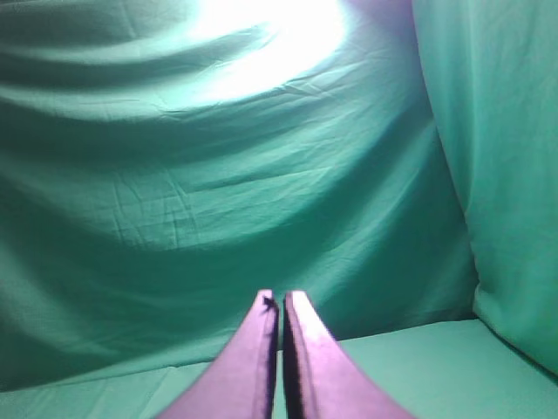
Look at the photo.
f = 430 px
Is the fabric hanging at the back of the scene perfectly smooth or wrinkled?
The fabric hanging at the back is wrinkled.
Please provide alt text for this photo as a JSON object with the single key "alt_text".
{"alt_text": "A robot gripper faces an empty surface, with hanging green fabric behind it and to the right."}
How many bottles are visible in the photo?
There are no bottles visible in the photo.
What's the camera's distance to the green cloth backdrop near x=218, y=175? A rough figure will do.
Close to 60 cm.
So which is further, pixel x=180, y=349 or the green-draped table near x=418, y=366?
Pixel x=180, y=349, it's more distant.
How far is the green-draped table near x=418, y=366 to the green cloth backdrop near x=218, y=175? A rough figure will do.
That's roughly 35 cm.
